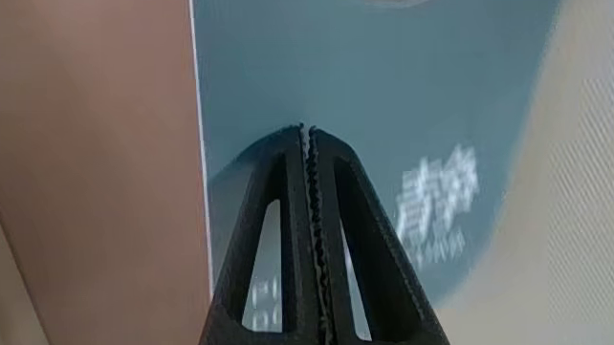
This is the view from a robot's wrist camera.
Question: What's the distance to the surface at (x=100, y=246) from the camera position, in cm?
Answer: 52.1

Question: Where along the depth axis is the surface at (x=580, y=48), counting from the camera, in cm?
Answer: 18.0

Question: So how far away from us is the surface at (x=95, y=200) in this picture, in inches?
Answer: 19.1

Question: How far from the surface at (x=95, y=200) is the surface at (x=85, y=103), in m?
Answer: 0.094

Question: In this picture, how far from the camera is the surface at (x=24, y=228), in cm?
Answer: 56.3

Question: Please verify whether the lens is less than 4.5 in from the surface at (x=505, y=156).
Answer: no

